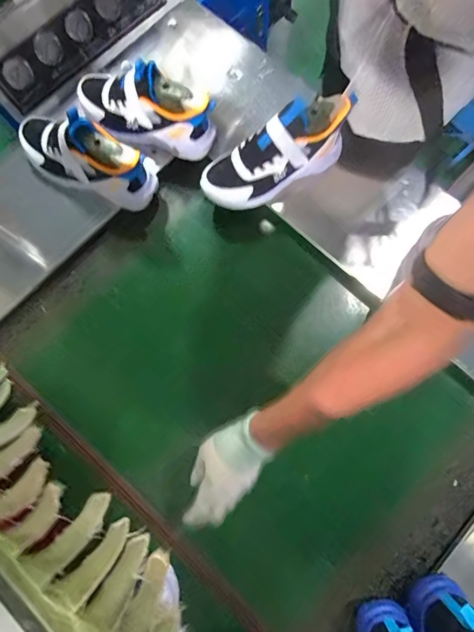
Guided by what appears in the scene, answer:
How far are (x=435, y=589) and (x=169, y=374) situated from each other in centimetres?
53.5

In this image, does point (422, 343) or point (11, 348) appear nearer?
point (422, 343)

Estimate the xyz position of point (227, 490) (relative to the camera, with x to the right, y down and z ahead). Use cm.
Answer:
(-1.3, 22.1, 45.7)

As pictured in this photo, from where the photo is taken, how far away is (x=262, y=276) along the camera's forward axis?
0.72m

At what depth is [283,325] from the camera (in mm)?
715

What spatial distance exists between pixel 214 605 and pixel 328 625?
0.19m

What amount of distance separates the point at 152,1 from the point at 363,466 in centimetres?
110.7

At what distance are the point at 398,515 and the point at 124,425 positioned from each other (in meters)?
0.51

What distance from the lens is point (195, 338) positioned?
729 millimetres

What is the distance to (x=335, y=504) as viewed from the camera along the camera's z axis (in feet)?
2.20

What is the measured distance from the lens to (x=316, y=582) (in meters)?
0.62

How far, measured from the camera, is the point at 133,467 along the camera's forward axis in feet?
2.14

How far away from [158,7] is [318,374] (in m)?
0.94

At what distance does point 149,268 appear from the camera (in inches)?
26.49

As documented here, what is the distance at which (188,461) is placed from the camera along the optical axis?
2.193 ft

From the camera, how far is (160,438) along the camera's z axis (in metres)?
0.68

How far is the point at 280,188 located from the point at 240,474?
471 mm

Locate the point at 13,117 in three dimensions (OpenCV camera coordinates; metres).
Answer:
(-0.534, -0.474, 0.860)

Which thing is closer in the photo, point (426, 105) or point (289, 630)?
point (426, 105)

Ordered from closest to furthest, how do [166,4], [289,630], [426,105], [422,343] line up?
[422,343]
[426,105]
[289,630]
[166,4]

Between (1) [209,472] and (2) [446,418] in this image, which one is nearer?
(1) [209,472]

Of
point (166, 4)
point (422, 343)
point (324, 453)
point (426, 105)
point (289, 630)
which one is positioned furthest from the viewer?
point (166, 4)

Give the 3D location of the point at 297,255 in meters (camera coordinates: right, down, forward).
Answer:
(0.120, -0.119, 0.717)
